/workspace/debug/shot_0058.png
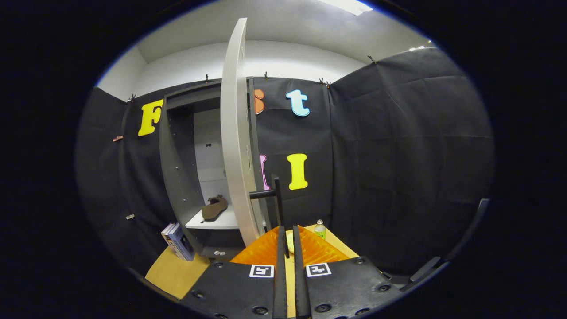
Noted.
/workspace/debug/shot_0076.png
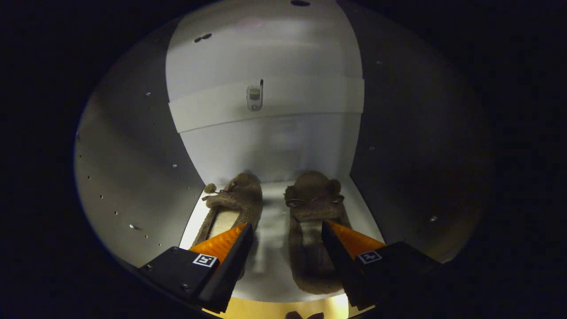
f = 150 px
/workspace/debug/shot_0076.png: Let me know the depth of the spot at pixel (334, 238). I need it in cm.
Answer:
around 10.4cm
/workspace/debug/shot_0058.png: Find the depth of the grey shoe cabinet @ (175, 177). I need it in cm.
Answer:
around 44.4cm
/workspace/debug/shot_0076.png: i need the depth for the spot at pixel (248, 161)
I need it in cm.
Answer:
around 30.3cm
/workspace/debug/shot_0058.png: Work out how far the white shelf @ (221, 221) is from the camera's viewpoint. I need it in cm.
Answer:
around 52.3cm
